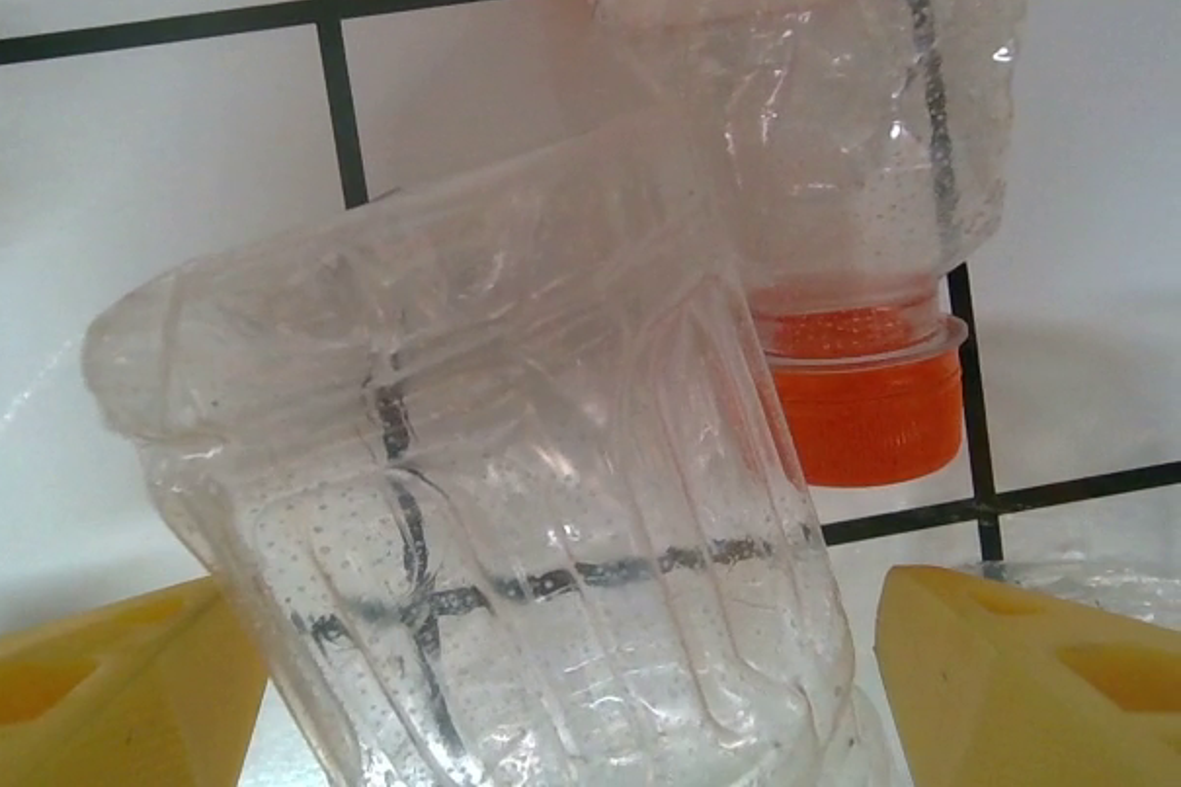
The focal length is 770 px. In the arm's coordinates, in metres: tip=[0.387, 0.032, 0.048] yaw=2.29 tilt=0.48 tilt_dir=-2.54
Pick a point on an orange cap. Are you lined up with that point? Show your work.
Orange cap: at (875, 424)
Spot straight below the gripper: (559, 544)
Error right in the picture ≈ 0.052 m
Error up in the picture ≈ 0.018 m
Picture right, in the arm's axes = (cos(yaw), sin(yaw)) = (cos(2.29), sin(2.29)) = (-0.659, 0.752)
Picture up, in the arm's axes = (-sin(yaw), cos(yaw)) = (-0.752, -0.659)
Move = error right × picture right + error up × picture up = 0.052 × (-0.659, 0.752) + 0.018 × (-0.752, -0.659) = (-0.048, 0.027) m
Goal = tip + move = (0.387, 0.032) + (-0.048, 0.027) = (0.339, 0.059) m
Length of the move = √((-0.048)² + 0.027²) = 0.055 m
Lined up (within 0.02 m)? 0.055 ≥ 0.02, so no
